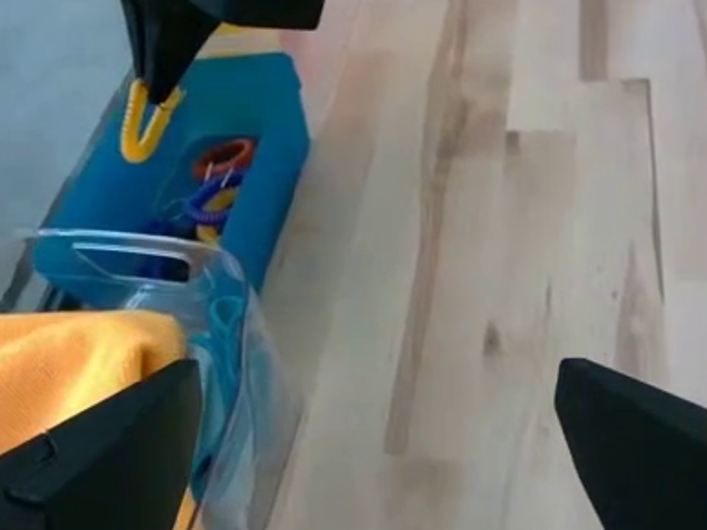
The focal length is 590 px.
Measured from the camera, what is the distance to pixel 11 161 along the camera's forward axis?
2.047 metres

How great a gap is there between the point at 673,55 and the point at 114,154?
381mm

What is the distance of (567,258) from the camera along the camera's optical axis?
33.7 cm

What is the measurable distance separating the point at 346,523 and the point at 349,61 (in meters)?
0.352

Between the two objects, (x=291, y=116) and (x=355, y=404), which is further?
(x=291, y=116)

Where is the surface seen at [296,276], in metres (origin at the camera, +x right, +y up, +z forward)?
(-0.036, -0.008, 0.375)

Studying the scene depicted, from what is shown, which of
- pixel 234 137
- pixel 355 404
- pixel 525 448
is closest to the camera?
pixel 525 448

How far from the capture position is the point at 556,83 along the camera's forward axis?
0.414m

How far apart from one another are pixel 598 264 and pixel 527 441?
10.8 centimetres

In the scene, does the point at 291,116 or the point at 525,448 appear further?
the point at 291,116

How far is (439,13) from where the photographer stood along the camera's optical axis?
1.598 ft

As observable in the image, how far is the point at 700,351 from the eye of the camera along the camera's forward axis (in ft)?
0.955

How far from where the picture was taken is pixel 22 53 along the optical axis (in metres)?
2.447

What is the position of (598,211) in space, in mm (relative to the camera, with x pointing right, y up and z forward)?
(141, 31, 349)

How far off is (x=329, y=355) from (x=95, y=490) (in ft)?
0.895

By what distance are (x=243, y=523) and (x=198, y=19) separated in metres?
0.273

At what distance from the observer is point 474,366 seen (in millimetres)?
314

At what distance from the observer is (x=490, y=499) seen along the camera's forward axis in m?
0.276

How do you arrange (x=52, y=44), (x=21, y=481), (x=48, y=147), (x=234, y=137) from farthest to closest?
(x=52, y=44) → (x=48, y=147) → (x=234, y=137) → (x=21, y=481)

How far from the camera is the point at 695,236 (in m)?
0.325

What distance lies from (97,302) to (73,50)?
7.925 ft

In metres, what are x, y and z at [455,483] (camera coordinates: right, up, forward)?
(0.049, -0.105, 0.283)

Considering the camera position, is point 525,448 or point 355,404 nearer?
point 525,448
